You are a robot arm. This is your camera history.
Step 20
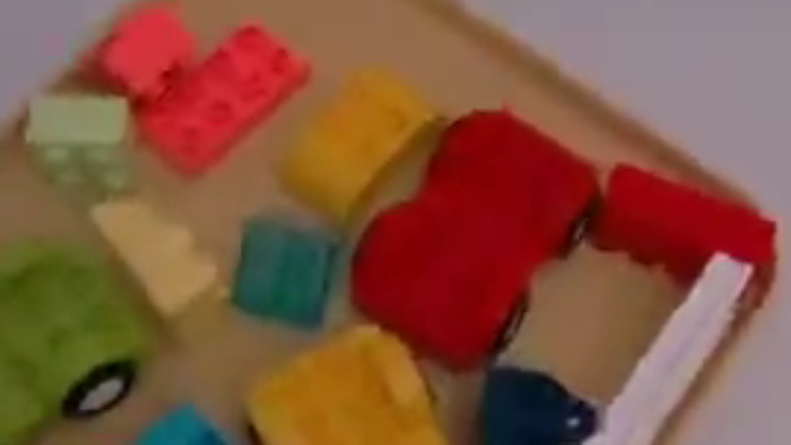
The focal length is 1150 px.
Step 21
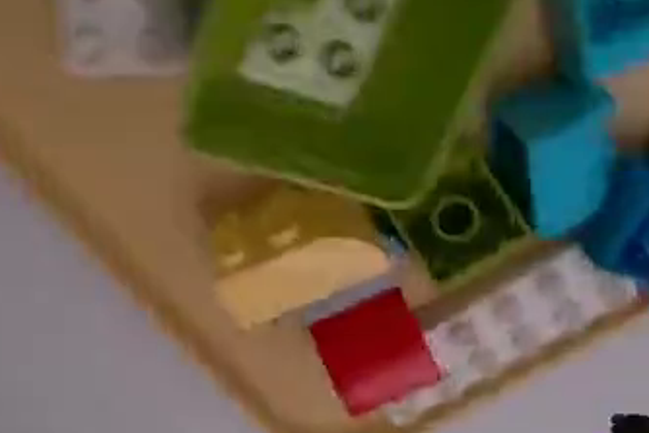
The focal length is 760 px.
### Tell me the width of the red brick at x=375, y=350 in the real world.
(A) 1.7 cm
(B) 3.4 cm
B

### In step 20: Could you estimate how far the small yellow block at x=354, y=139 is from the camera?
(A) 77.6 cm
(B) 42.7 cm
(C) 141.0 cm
B

